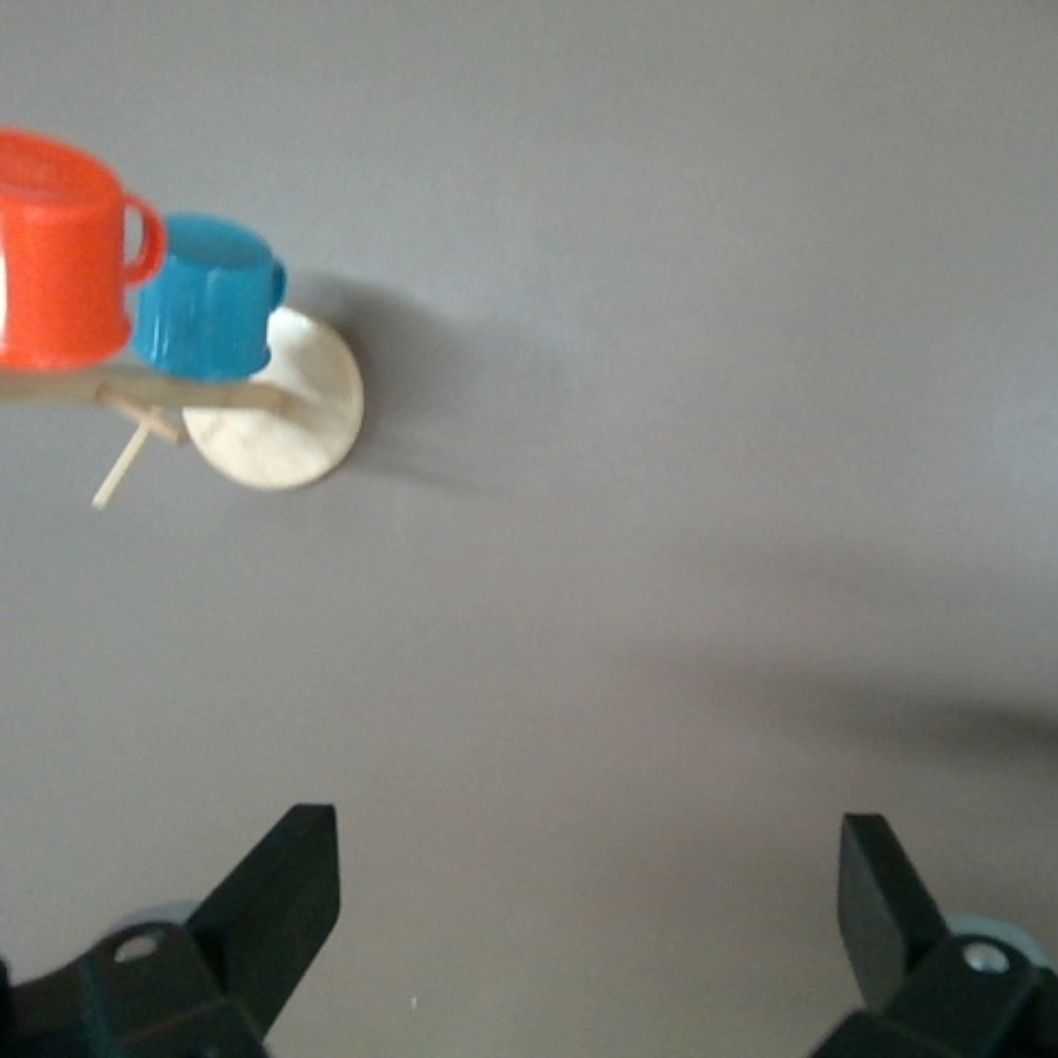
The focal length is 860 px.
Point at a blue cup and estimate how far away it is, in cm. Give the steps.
Position in the image: (219, 287)
Edge pixels: (192, 377), (228, 222)
Span in the image = sqrt((228 - 192)^2 + (377 - 222)^2) = 159 px
Physical span: about 8.9 cm
Distance = focal length * physical span / span in the image = 860 * 8.9 / 159 = 48.1 cm
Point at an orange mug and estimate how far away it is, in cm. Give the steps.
Position in the image: (31, 281)
Edge pixels: (49, 139), (49, 371)
Span in the image = 371 - 139 = 232 px
Physical span: about 9.1 cm
Distance = focal length * physical span / span in the image = 860 * 9.1 / 232 = 33.7 cm
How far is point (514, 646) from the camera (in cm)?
63.7
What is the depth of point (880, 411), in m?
0.608
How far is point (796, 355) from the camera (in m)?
0.605
